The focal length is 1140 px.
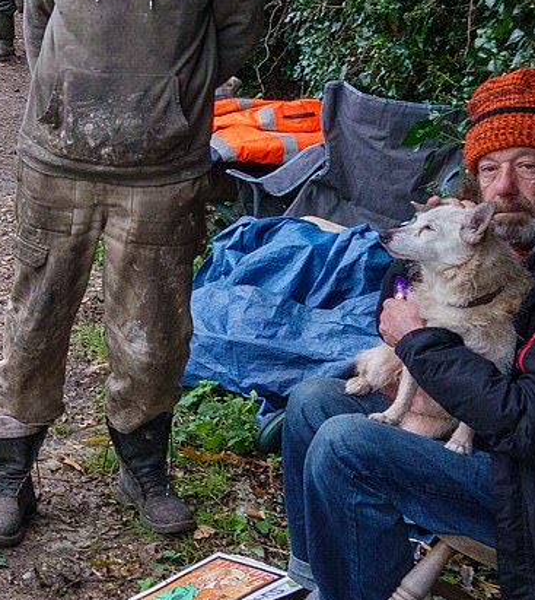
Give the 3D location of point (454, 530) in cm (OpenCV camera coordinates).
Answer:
(49, 61, 304)

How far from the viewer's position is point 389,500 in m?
3.09

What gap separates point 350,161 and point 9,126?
5.57m

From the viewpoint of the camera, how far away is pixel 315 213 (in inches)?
264

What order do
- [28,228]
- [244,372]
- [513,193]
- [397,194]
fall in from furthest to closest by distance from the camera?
[397,194], [244,372], [28,228], [513,193]

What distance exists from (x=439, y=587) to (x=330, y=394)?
2.12 feet

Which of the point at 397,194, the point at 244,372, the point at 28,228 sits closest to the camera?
the point at 28,228

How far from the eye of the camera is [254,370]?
518 cm

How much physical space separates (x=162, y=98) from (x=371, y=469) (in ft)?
4.26

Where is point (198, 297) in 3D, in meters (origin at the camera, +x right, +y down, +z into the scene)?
(-0.34, -0.02, 5.63)

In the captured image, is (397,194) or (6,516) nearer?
(6,516)

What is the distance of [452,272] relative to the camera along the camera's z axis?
3.05 meters

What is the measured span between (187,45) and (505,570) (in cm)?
181

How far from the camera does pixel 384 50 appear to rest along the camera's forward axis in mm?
6931

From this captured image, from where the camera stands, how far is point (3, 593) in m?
3.65

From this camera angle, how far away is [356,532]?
3081 millimetres

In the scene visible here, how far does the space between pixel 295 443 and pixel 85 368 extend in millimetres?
2473

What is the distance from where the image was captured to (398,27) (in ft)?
22.6

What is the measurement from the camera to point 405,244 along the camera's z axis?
10.1 ft

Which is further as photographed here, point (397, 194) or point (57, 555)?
point (397, 194)

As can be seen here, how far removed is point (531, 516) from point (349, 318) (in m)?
2.56

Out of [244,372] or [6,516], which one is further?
[244,372]

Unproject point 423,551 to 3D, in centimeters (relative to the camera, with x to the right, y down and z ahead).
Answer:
(53, 85, 391)
